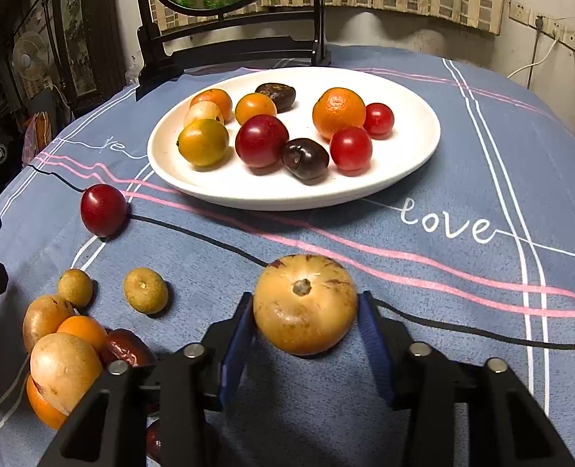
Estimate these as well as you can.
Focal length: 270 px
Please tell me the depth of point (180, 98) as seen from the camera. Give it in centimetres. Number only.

33.9

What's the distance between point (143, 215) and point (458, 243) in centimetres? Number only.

22.1

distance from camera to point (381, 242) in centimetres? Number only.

14.8

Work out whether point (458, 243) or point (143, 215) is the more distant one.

point (143, 215)

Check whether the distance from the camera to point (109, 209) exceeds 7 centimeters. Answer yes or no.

Yes

